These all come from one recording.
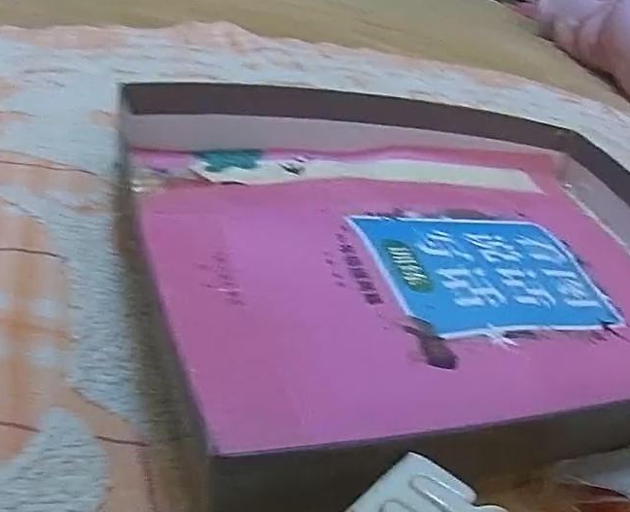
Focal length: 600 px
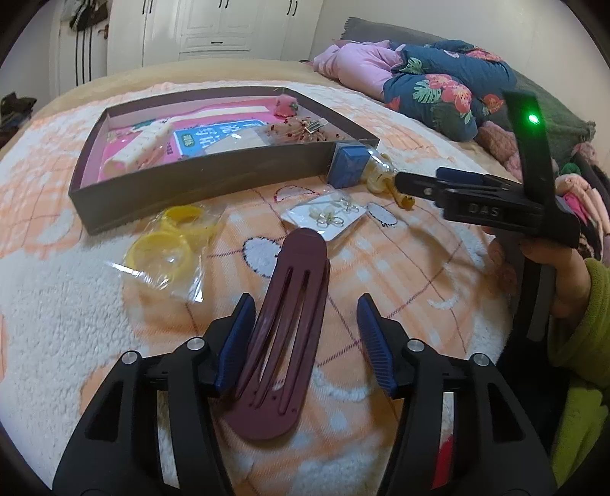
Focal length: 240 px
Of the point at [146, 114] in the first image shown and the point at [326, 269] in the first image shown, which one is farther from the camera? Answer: The point at [146, 114] in the first image shown, by depth.
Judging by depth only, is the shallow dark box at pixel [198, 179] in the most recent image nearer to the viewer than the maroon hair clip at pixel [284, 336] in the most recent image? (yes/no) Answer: No.
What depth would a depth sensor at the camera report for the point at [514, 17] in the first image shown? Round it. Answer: Somewhere near 151 cm.
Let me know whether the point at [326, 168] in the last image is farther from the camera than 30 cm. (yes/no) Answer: No.
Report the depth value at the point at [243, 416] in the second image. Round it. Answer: 7 cm.
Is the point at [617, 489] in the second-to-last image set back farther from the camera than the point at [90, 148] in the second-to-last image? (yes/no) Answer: No.
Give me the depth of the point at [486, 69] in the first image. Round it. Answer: Depth: 68 cm.
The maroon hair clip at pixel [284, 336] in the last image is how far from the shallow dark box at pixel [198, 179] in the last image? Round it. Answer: About 12 cm, straight-line.
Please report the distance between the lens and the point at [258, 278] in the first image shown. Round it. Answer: Its depth is about 23 cm.
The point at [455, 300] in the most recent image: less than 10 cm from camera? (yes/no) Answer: No.
